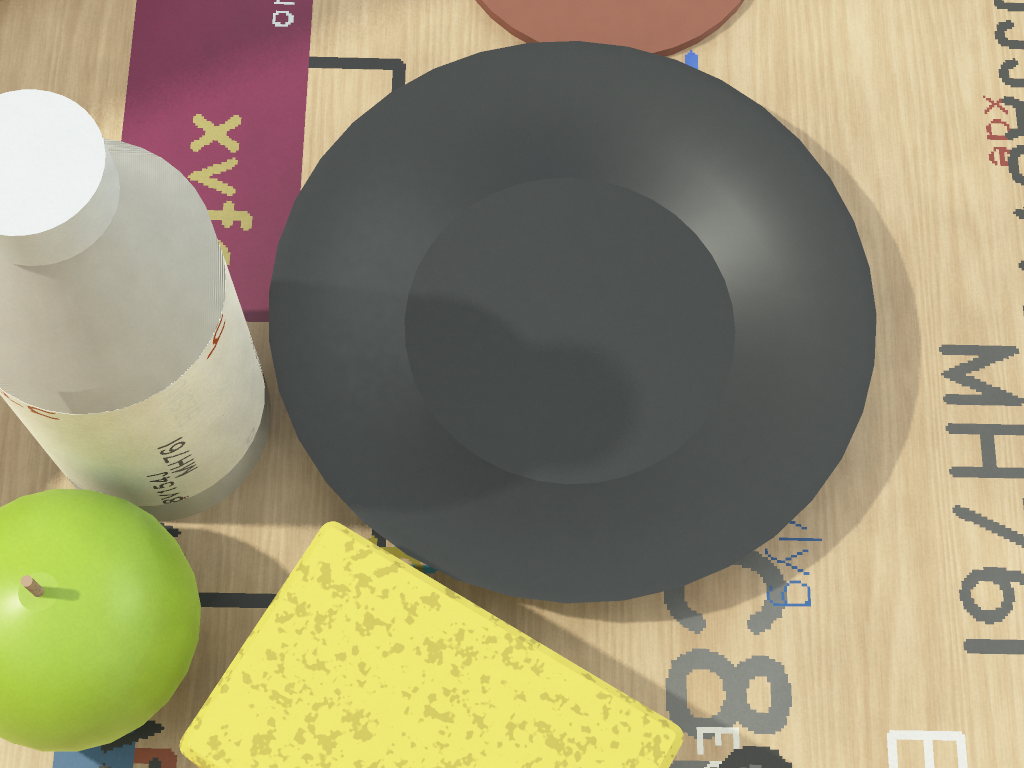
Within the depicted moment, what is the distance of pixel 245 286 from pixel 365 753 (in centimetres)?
14.2

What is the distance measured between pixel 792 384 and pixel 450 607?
0.114 metres

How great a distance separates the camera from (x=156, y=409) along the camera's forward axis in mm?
349

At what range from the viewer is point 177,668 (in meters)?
0.374

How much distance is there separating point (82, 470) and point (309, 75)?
144mm

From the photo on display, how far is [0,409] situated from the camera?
1.410 feet

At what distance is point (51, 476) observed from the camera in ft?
1.390

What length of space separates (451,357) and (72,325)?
0.136 meters

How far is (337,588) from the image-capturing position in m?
0.374

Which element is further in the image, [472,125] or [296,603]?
[472,125]

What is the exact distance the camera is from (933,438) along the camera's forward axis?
43.3cm

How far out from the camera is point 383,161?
44.1cm

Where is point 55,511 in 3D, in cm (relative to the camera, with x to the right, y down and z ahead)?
(-10.3, 2.9, 36.8)

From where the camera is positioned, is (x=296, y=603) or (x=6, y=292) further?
(x=296, y=603)

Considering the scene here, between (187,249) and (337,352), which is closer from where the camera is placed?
(187,249)

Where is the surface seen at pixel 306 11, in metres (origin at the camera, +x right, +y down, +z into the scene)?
(-0.060, -0.109, 0.474)

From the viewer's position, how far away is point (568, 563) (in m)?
0.403

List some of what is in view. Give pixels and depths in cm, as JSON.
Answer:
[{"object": "plate", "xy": [572, 322], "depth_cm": 43.8}]
